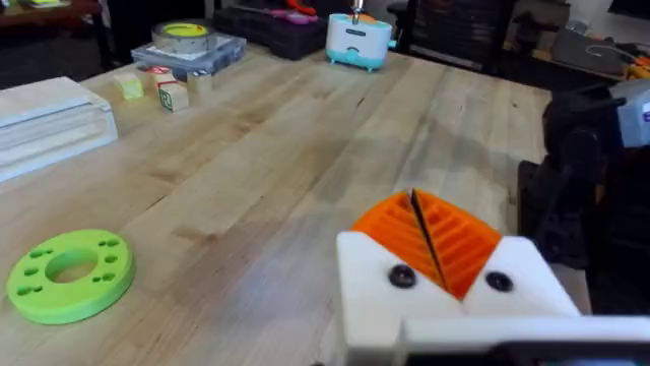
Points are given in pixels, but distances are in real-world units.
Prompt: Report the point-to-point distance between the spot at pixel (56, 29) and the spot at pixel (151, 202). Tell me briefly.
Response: Roughly 3.715 m.

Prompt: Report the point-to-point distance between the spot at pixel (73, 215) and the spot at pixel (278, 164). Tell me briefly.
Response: Roughly 0.235 m.

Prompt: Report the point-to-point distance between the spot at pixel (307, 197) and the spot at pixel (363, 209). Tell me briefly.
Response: Roughly 0.068 m.

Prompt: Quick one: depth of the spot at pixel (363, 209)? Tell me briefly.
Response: Roughly 0.438 m from the viewpoint.

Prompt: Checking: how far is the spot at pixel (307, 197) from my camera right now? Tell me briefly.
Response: Estimated at 0.443 m.

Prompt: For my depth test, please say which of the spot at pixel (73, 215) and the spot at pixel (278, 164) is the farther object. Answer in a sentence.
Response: I'd go with the spot at pixel (278, 164).

